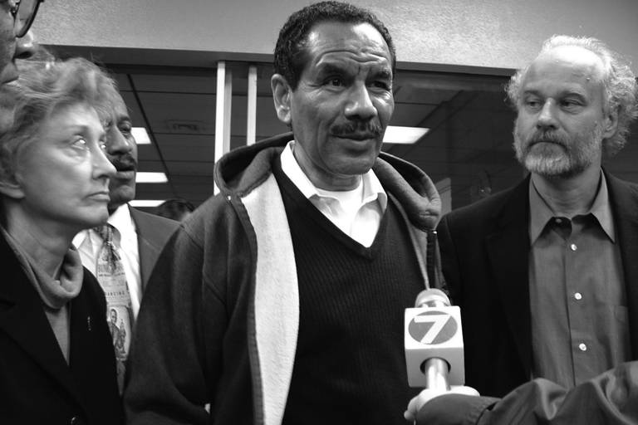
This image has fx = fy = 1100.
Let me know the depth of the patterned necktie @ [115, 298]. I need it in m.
1.749 m

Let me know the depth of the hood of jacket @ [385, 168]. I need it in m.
1.826 m

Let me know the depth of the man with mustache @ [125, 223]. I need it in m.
1.899 m

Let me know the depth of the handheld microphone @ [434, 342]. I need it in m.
1.414 m

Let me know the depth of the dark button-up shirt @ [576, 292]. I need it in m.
1.884 m

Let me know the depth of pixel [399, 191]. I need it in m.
1.788 m

